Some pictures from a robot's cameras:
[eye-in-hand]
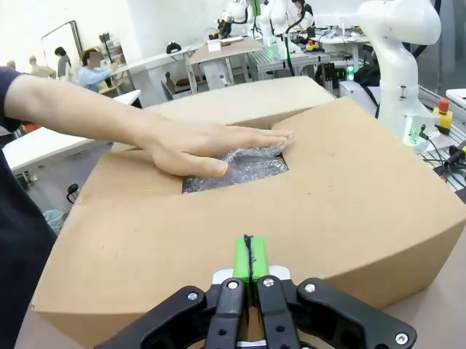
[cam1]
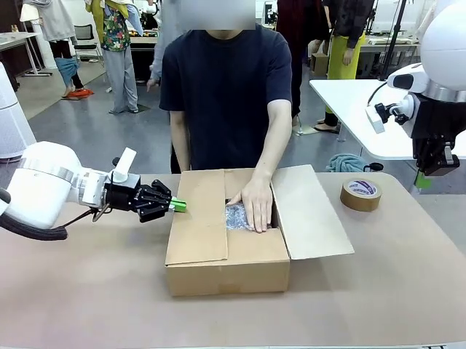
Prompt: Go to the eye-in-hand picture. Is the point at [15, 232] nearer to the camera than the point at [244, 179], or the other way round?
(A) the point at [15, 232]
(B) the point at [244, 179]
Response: (B) the point at [244, 179]

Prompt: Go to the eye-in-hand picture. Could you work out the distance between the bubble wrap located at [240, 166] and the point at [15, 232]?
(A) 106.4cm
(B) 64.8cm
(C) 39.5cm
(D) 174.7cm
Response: (C) 39.5cm

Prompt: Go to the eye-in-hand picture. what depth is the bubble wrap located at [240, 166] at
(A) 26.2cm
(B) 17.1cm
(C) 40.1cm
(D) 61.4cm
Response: (A) 26.2cm

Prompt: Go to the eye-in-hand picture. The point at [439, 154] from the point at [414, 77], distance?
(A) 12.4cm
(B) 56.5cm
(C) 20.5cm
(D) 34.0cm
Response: (C) 20.5cm

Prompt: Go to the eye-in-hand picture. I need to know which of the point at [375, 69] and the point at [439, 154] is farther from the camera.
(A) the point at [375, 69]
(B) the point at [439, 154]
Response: (A) the point at [375, 69]

